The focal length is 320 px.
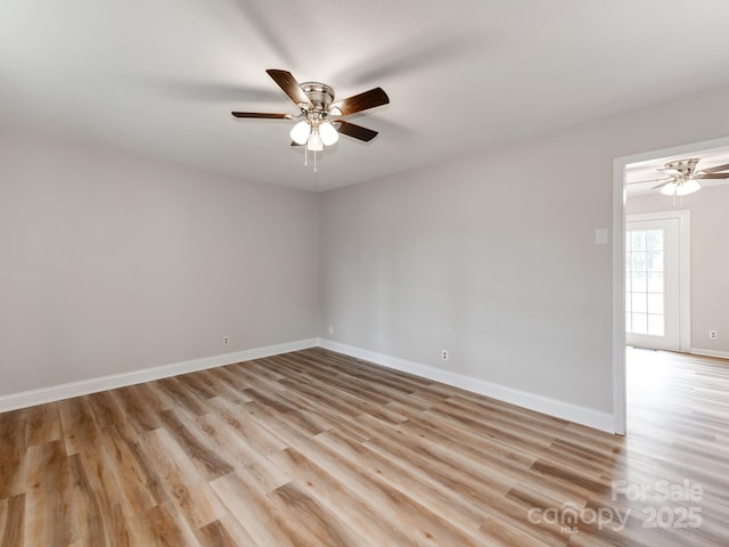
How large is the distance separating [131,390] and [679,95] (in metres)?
5.55

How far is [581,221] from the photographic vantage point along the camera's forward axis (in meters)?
2.79

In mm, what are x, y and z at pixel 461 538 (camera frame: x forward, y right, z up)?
(1608, 484, -1317)

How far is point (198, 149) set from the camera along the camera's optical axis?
345 cm

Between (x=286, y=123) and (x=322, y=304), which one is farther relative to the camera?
(x=322, y=304)

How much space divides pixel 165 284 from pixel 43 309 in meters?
1.07

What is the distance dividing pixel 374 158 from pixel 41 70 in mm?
2721

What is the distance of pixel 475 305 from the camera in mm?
3492

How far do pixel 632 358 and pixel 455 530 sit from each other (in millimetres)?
4574

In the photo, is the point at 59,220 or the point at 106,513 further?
the point at 59,220

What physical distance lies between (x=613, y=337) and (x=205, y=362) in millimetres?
4434

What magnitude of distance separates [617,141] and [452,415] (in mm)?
2684

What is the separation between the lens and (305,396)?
3.37 m

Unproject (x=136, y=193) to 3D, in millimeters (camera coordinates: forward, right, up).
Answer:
(3699, -2613, 919)

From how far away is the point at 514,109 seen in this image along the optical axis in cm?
255

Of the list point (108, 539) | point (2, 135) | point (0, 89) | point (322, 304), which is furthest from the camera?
point (322, 304)

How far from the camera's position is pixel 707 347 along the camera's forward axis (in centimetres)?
477

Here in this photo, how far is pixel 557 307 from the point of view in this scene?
9.62 ft

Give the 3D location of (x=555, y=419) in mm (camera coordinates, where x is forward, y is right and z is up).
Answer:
(2840, 1676, -1285)

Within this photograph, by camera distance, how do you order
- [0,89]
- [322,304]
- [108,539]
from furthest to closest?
[322,304] → [0,89] → [108,539]

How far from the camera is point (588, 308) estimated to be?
2.76 metres

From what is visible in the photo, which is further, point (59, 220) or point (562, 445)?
point (59, 220)

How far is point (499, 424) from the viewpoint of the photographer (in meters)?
2.76
